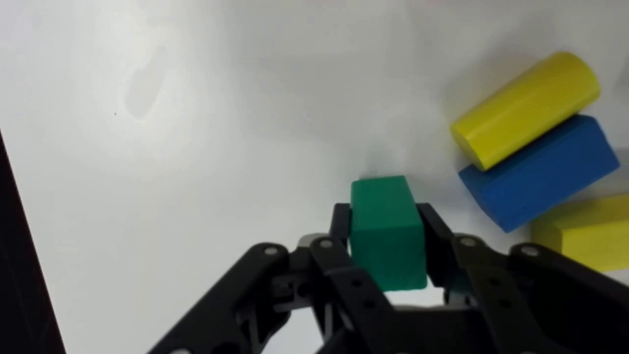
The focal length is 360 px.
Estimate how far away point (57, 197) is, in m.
0.213
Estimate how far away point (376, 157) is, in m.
0.203
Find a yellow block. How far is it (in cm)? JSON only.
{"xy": [594, 234], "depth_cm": 17.9}
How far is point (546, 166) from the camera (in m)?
0.169
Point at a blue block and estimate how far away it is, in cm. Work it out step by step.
Location: (545, 172)
Edges: (526, 146), (559, 202)
Size in the image = sqrt((559 - 526)^2 + (202 - 146)^2) = 65 px
Actual size ≈ 3.2 cm
Depth = focal length * actual size / size in the image = 360 * 3.2 / 65 = 17.7 cm
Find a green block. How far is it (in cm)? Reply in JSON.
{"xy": [387, 255], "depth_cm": 14.6}
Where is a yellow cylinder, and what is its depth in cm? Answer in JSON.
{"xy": [526, 111], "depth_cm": 16.5}
